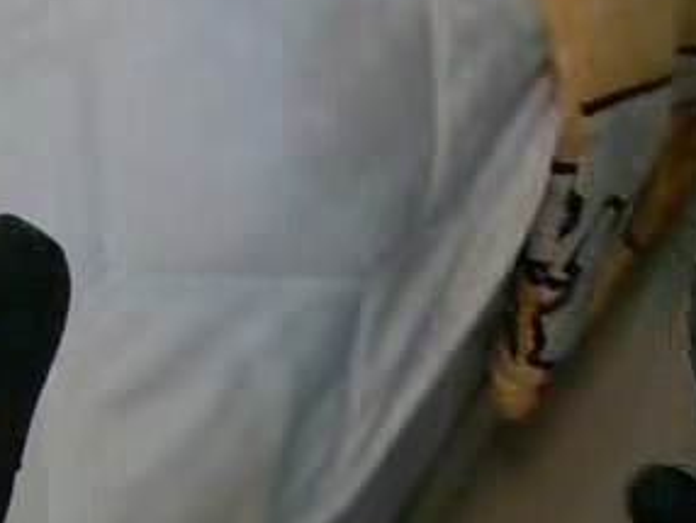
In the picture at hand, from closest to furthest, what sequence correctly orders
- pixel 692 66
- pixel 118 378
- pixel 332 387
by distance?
pixel 118 378
pixel 332 387
pixel 692 66

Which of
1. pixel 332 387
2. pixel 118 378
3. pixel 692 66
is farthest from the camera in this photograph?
pixel 692 66

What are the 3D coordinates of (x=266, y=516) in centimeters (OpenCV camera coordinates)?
(-2.7, 8.4, 33.3)

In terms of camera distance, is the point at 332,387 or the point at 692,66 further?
the point at 692,66

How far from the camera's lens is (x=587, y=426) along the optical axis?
88.6cm

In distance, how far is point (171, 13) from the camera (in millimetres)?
334

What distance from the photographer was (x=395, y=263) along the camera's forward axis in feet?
1.170

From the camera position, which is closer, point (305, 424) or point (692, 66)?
point (305, 424)

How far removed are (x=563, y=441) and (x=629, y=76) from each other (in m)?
0.531

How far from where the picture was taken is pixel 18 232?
3.72 inches

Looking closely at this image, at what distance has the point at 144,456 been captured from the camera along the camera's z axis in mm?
303

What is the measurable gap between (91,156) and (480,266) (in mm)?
155

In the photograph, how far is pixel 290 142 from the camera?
33.1 cm

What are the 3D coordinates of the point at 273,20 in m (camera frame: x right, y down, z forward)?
(-0.026, -0.083, 0.338)

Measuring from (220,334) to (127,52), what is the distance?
0.328 feet

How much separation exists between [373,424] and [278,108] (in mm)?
118

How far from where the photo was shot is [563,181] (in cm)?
42.3

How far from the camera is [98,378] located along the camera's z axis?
298mm

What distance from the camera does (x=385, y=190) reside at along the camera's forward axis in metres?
0.349

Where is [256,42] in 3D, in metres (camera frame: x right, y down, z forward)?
(-0.031, -0.075, 0.335)

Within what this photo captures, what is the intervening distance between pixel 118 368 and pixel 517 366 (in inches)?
10.23

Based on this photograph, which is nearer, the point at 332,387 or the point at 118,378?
the point at 118,378
